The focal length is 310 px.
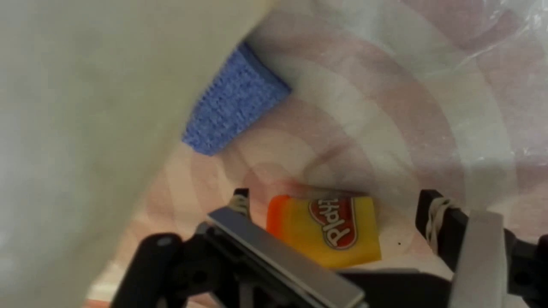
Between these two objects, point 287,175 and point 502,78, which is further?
point 287,175

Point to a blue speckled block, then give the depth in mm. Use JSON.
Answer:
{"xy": [239, 102], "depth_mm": 173}

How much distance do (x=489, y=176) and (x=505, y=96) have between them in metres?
0.04

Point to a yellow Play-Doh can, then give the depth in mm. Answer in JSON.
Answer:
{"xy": [364, 231], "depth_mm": 163}

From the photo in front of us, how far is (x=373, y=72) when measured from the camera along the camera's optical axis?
0.16 metres

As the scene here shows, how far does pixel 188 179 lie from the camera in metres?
0.23

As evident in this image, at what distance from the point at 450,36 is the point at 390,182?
0.08 m

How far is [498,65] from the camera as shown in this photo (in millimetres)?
138

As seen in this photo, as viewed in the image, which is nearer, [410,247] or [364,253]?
[364,253]

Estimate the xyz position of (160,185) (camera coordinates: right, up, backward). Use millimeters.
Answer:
(-88, -23, -242)

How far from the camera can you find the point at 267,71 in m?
0.17

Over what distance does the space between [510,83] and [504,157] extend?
3.6cm

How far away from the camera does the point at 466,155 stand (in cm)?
15.8

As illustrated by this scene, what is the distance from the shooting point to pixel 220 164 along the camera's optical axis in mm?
214

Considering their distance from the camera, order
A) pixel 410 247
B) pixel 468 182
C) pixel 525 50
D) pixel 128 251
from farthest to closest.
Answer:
pixel 128 251
pixel 410 247
pixel 468 182
pixel 525 50

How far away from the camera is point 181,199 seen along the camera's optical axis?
241 mm

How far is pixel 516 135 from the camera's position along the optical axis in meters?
0.15

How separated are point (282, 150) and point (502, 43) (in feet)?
0.39

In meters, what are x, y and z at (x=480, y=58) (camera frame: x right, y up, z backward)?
(0.091, 0.043, -0.139)
